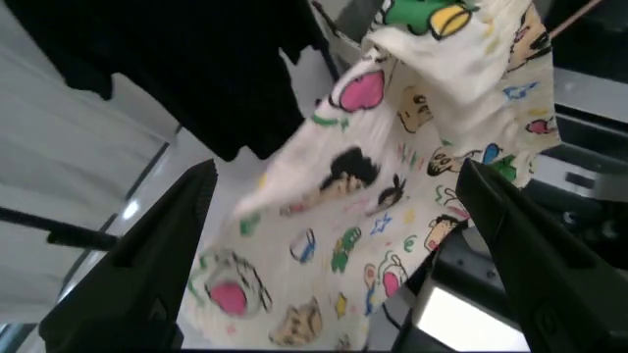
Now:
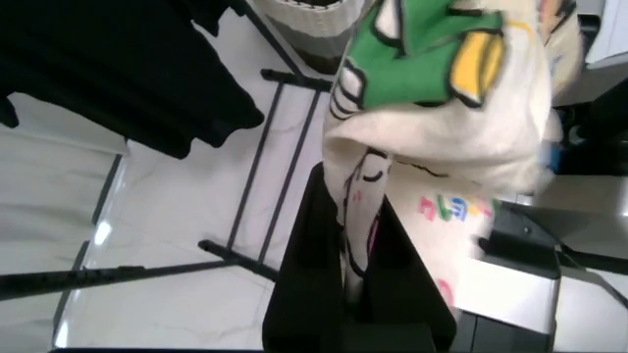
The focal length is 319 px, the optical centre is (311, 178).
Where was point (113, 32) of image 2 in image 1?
[213, 43]
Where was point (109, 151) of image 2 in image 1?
[160, 138]
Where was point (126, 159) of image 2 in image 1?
[171, 148]
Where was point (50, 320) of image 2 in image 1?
[61, 278]
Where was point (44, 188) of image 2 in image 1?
[96, 156]
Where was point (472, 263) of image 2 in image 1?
[487, 318]
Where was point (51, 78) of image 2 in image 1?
[151, 68]
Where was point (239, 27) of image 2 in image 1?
[305, 57]
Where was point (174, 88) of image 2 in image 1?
[244, 99]
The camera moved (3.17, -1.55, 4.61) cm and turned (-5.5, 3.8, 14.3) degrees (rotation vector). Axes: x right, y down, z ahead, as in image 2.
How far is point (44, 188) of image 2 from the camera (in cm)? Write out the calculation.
In image 1: (96, 156)
Lens distortion: small
With the camera's turn undone = (96, 156) rotated by (5.5, -3.8, -14.3) degrees = (61, 183)
Shift in x = 61 - 44 = 17 px
Pixels from centre = 61 - 311 = -250 px
Depth = (focal length * move right - pixels from centre * move ahead) / shift = (319 * 3.17 - (-250) * 4.61) / 17 = (1011.23 - (-1152.5)) / 17 = 2163.73 / 17 = 127.3 cm
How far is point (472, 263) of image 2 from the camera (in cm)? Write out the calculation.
In image 1: (487, 318)
Lens distortion: small
With the camera's turn undone = (487, 318) rotated by (5.5, -3.8, -14.3) degrees = (479, 237)
Shift in y = 237 - 263 = -26 px
Pixels from centre = 237 - 178 = 59 px
Depth = (focal length * move down - pixels from centre * move ahead) / shift = (319 * (-1.55) - 59 * 4.61) / (-26) = (-494.45 - 271.99) / (-26) = -766.44 / (-26) = 29.5 cm
